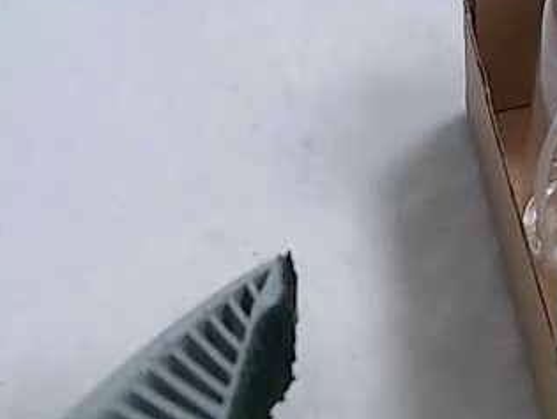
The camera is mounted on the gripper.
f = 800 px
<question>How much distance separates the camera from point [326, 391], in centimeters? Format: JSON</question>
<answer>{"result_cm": 21.4}</answer>
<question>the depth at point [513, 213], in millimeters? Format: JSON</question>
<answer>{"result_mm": 192}</answer>
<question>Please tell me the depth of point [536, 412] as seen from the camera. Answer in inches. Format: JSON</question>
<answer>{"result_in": 7.9}</answer>
